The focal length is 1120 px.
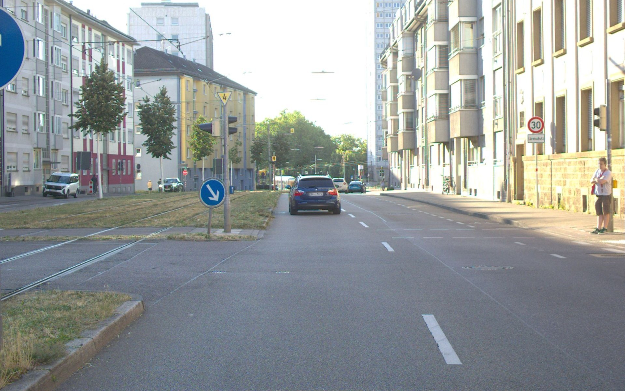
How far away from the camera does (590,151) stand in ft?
115

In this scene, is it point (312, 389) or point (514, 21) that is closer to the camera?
point (312, 389)

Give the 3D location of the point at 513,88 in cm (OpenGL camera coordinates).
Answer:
(846, 425, -4641)

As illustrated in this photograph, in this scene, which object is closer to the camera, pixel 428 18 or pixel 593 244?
pixel 593 244

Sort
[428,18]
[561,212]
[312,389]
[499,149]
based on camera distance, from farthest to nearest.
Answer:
[428,18] → [499,149] → [561,212] → [312,389]

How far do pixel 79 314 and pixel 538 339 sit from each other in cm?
430

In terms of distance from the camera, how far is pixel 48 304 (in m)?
11.7

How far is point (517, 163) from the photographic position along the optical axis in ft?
152

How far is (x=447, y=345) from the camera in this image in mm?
9871

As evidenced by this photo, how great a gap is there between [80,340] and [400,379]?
2.67 m

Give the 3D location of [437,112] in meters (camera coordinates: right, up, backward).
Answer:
(8.37, 5.18, -73.54)

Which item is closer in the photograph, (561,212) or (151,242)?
(151,242)

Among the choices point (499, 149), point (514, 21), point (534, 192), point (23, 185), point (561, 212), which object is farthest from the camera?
point (23, 185)

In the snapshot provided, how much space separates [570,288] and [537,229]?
15041 mm

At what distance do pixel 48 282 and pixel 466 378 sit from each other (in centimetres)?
769

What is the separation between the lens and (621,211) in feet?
86.4

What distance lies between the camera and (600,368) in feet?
28.6

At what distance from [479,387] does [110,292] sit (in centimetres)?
661

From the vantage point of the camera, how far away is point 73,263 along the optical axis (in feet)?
58.3

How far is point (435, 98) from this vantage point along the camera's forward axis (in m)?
74.3

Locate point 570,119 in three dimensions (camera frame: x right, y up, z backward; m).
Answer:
(8.90, 2.44, -38.12)

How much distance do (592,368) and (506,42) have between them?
40956 millimetres

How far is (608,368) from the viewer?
871 cm
